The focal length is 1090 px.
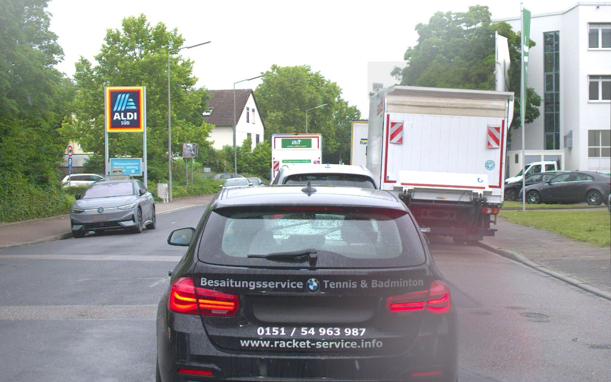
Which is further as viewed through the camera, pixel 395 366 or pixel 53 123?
pixel 53 123

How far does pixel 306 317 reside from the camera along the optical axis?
18.6 feet

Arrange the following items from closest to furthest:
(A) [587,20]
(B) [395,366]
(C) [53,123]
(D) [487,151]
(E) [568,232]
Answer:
(B) [395,366]
(D) [487,151]
(E) [568,232]
(C) [53,123]
(A) [587,20]

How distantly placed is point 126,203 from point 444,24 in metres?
52.6

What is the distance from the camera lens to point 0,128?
34.5 metres

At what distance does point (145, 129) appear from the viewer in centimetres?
5928

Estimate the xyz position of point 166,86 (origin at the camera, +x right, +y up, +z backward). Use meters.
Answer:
(-8.88, 6.50, -70.65)

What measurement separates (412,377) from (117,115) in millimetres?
54879

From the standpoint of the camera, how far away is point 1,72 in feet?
112

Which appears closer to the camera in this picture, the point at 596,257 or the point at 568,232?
the point at 596,257

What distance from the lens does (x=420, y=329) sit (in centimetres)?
559

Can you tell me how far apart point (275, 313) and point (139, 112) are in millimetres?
54505

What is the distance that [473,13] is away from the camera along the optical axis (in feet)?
260

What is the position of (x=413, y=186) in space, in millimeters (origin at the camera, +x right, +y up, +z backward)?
(2251, 17, -22258)

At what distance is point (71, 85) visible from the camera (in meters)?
41.8

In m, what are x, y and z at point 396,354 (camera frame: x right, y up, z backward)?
(0.49, -0.87, -5.68)

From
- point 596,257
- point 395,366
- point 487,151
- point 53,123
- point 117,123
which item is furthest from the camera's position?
point 117,123

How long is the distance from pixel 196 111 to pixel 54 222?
123 feet

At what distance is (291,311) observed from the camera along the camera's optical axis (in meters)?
5.73

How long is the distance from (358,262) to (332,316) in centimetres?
71

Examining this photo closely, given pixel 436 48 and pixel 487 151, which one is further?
pixel 436 48

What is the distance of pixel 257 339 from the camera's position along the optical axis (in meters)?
5.68

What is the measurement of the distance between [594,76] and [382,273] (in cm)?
7140
